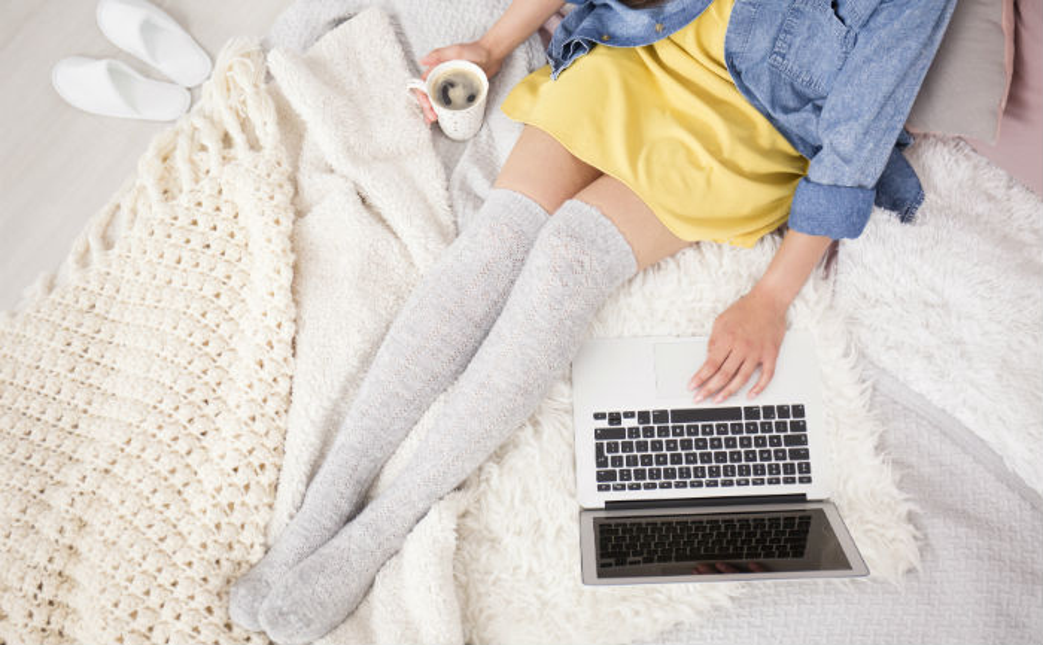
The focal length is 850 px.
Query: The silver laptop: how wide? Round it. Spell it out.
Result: Thirty-six centimetres.
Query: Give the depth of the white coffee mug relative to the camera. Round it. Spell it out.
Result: One hundred nineteen centimetres.
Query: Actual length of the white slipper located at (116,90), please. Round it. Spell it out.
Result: Twenty-two centimetres.
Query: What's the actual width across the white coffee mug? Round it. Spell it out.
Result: Eight centimetres.
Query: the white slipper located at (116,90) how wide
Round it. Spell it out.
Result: Eight centimetres.
